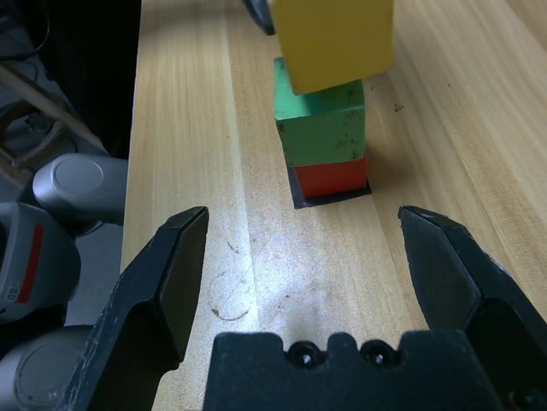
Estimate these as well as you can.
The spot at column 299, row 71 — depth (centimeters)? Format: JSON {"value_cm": 12.5}
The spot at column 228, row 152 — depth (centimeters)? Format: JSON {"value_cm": 24.8}
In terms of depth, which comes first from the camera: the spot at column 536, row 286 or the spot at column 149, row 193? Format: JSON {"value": "spot at column 536, row 286"}
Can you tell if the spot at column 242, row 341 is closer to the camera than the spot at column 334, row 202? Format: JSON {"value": true}
